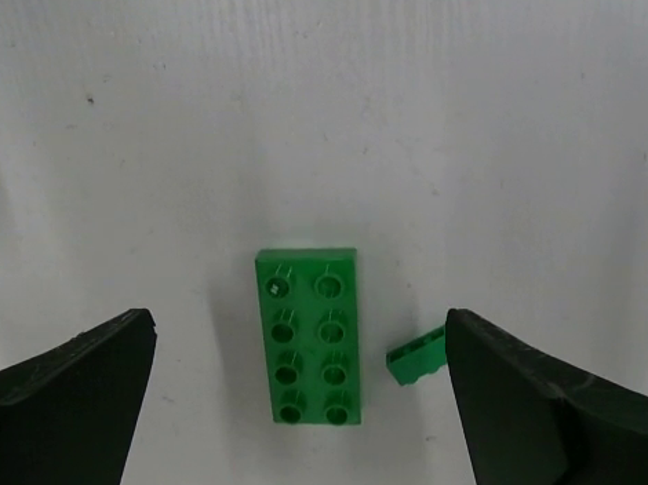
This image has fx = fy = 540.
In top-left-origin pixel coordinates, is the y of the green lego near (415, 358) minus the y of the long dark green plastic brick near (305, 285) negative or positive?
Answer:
positive
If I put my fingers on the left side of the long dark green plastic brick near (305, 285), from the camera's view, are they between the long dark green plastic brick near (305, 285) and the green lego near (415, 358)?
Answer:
no
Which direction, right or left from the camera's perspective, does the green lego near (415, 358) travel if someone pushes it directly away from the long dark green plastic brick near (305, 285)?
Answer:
right
